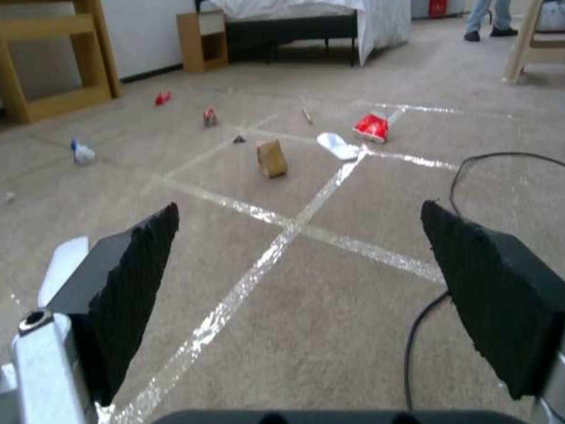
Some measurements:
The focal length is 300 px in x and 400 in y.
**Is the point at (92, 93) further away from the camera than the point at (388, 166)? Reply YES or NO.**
YES

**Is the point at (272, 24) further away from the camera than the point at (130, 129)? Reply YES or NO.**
YES

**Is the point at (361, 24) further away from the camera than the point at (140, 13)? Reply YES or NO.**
NO

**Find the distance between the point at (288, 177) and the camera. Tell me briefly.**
Depth: 1.11 metres.

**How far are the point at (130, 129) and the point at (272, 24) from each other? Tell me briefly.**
Around 1.88 metres, point to point.

